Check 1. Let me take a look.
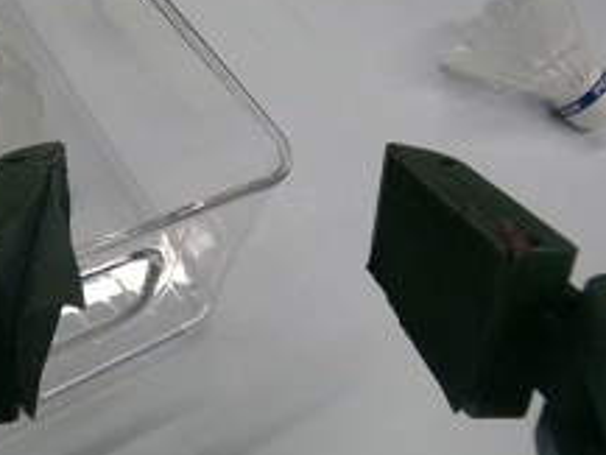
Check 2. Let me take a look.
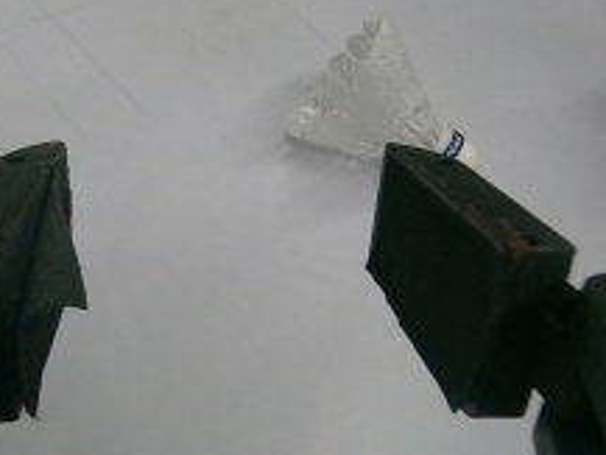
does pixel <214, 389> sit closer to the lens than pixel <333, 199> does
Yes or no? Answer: yes
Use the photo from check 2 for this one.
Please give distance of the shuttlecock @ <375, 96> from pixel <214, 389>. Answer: 0.125 metres
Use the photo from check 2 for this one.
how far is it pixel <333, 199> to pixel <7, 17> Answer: 0.169 metres
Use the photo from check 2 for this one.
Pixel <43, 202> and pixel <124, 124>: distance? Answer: 0.162 metres
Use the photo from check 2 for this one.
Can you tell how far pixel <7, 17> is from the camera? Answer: 0.258 metres
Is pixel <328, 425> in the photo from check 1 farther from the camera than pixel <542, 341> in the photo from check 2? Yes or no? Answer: yes
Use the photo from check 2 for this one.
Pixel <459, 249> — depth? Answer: 0.093 metres
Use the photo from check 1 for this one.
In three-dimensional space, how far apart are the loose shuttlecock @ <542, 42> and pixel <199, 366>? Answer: 0.208 metres
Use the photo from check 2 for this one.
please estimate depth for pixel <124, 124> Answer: 0.245 metres
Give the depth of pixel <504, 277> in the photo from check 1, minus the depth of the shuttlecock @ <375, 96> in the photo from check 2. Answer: -0.155 metres
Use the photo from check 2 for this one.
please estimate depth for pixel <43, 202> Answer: 0.091 metres
